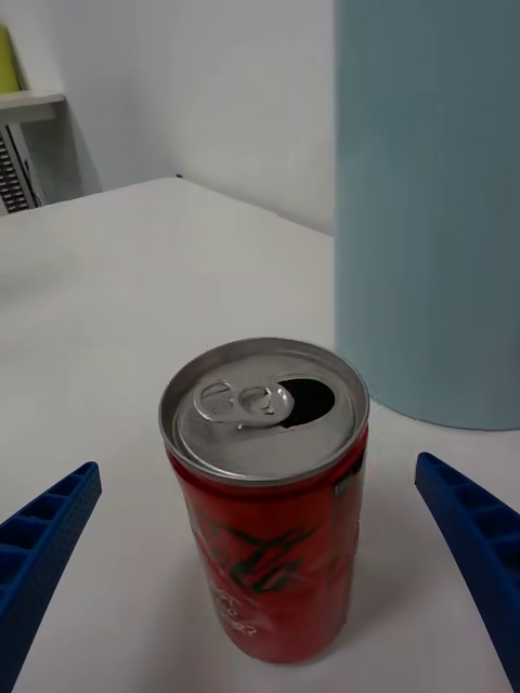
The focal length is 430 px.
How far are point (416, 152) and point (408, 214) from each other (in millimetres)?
25

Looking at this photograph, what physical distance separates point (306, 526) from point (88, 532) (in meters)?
0.14

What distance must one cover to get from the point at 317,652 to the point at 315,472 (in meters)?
0.09

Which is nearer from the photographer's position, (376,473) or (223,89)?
(376,473)

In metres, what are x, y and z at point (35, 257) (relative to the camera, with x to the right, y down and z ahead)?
(-0.253, -0.107, 0.486)

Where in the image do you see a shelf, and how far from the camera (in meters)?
(26, 109), 1.237 meters

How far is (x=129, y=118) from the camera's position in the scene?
2.827 ft

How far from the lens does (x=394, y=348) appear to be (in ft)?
0.72

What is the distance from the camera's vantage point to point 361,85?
0.565 ft

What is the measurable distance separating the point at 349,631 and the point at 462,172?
0.571 ft

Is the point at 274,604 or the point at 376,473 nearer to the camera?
the point at 274,604

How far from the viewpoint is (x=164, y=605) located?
16.5cm

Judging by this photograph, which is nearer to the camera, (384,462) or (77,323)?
(384,462)

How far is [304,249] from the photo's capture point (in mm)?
440

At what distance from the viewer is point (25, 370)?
11.98 inches

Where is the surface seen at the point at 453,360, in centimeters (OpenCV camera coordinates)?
(9.5, 0.5, 20.3)

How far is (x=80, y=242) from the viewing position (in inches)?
20.29

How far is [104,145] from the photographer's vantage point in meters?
1.07
